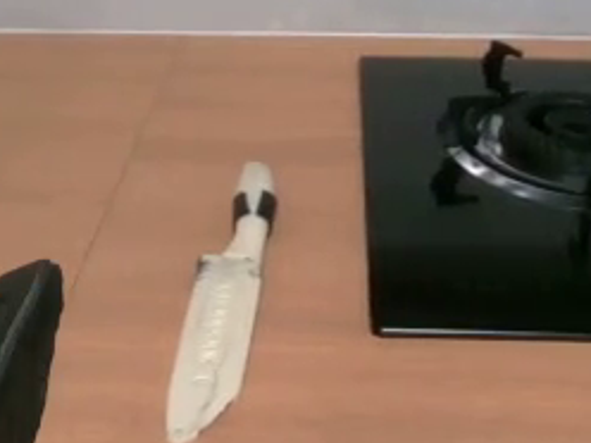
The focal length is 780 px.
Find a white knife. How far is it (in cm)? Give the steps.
Position in the image: (225, 291)
Edge pixels: (191, 298), (254, 312)
Span in the image = sqrt((254 - 191)**2 + (312 - 298)**2) = 65 px
Real span ~ 4.0 cm
Distance from the camera = focal length * real span / span in the image = 780 * 4.0 / 65 = 48.0 cm
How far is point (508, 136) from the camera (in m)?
0.633
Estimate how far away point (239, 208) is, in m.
0.545
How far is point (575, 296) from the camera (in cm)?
49.3
